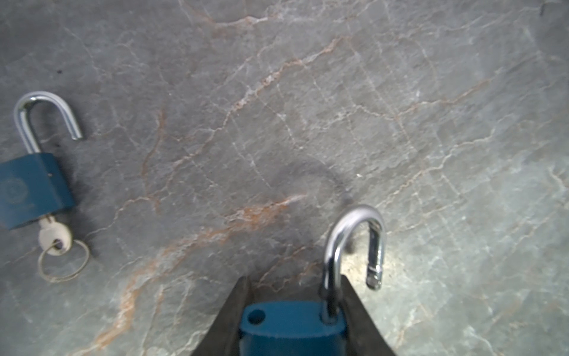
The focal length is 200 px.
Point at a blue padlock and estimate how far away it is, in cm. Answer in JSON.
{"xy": [292, 323], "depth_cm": 7.0}
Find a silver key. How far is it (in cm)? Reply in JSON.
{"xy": [57, 236], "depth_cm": 9.1}
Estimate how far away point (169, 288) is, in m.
0.10
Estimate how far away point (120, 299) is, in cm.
9.7
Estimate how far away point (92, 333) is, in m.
0.10
